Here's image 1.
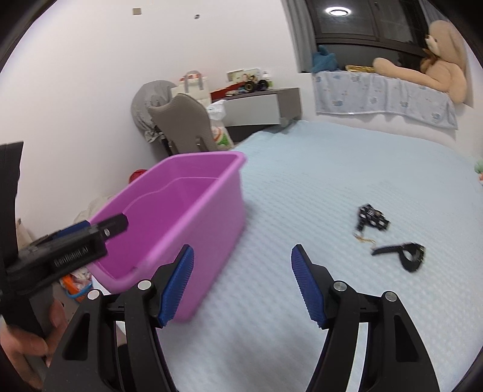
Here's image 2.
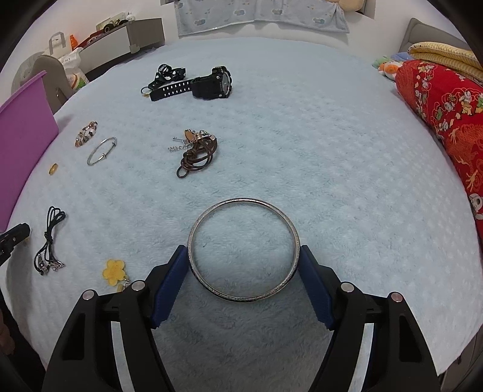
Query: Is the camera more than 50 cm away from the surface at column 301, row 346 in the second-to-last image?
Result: No
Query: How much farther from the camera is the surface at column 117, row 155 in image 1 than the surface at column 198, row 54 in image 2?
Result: 65.1 cm
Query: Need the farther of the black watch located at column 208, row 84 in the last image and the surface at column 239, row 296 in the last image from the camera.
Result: The black watch located at column 208, row 84 in the last image
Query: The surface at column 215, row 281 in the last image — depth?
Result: 10.7 cm
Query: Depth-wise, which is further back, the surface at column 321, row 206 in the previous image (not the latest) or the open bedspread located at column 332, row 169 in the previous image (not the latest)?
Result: The open bedspread located at column 332, row 169 in the previous image (not the latest)
